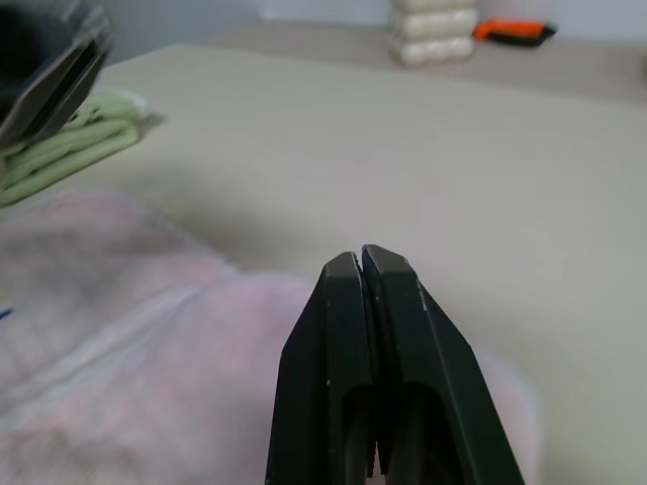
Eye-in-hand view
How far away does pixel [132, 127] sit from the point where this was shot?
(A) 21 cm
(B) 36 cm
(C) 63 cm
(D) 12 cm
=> (B)
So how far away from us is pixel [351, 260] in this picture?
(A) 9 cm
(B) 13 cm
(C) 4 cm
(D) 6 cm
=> (A)
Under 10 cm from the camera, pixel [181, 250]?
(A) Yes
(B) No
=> (B)
